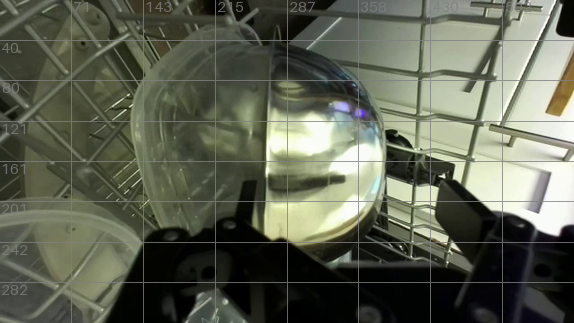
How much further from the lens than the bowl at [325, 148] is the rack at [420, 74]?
About 0.060m.
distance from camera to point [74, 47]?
That's 0.199m.
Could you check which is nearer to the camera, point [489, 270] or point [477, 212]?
It's point [489, 270].
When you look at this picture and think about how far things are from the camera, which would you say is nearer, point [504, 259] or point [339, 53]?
It's point [504, 259].
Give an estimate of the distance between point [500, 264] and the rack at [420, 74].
Roughly 0.186m.
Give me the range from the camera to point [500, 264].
The depth is 0.088m.
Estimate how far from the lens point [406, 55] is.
Somewhere near 0.812m.
